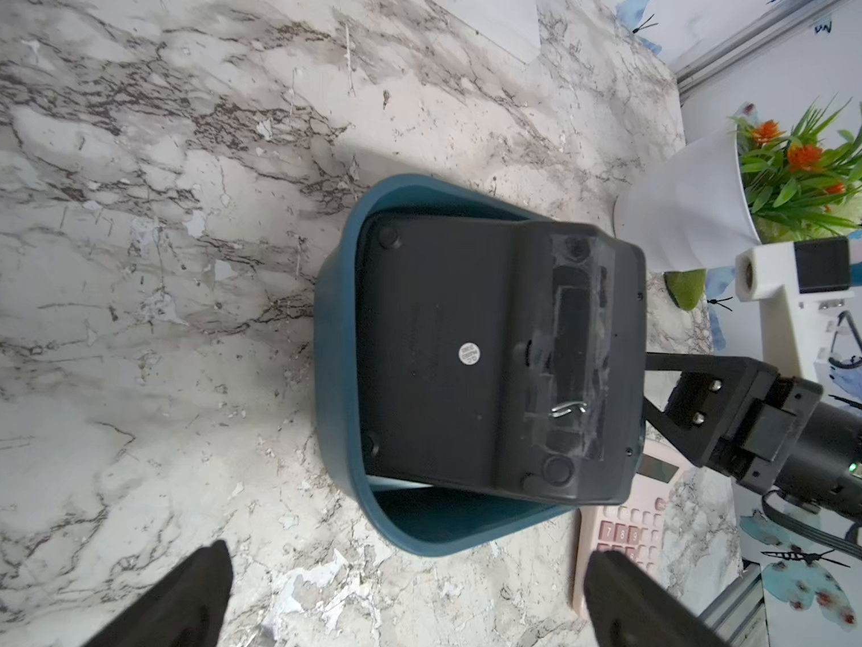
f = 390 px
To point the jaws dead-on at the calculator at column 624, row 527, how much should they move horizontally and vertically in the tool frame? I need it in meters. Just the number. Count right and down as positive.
[0.187, 0.188]
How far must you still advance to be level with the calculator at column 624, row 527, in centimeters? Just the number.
16.7
